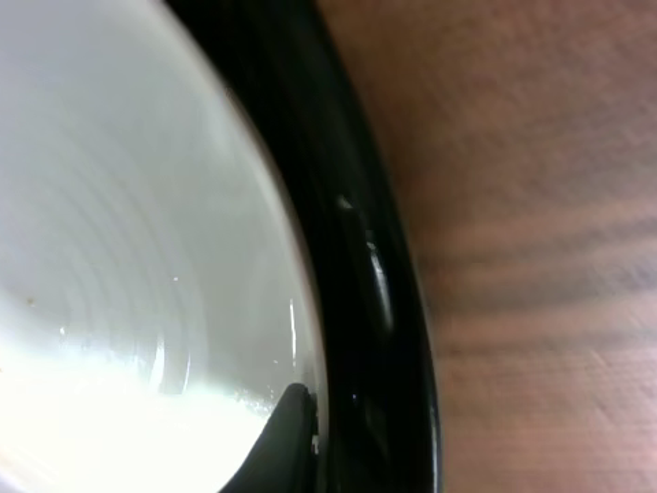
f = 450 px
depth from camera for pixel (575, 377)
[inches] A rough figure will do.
That's 3 in.
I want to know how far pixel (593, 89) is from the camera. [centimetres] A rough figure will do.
I'd say 7 cm.
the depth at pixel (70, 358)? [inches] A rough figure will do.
The depth is 5 in.
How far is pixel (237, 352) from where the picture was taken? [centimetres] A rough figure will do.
The camera is 10 cm from pixel (237, 352).
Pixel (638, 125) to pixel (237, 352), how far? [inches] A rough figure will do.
About 3 in.
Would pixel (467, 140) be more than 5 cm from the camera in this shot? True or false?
True
